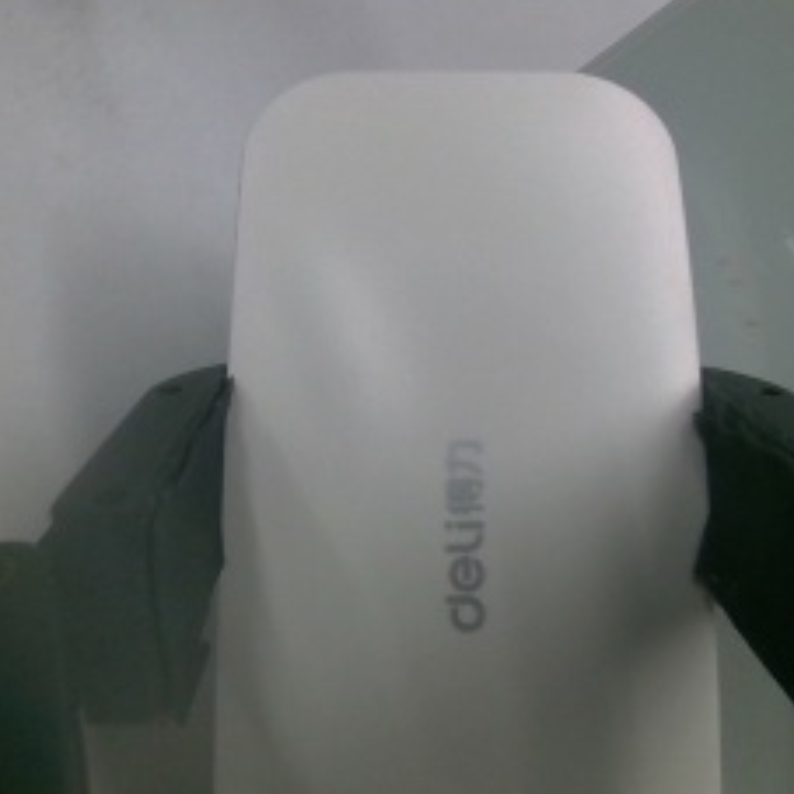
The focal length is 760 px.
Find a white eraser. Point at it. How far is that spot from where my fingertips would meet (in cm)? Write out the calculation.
Where the fingertips would meet: at (450, 418), depth: about 11.2 cm
White eraser: at (466, 645), depth: about 7.6 cm
Forward = object depth - fingertip depth = 7.6 - 11.2 = -3.6 cm
Right of the fingertips: about -0.1 cm
Down from the fingertips: about 2.1 cm
Distance = sqrt(forward^2 + right^2 + down^2) = sqrt((-3.6)^2 + (-0.1)^2 + 2.1^2) = 4.2 cm
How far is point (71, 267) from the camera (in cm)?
15.3
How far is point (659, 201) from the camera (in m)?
0.092
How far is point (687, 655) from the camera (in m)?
0.078
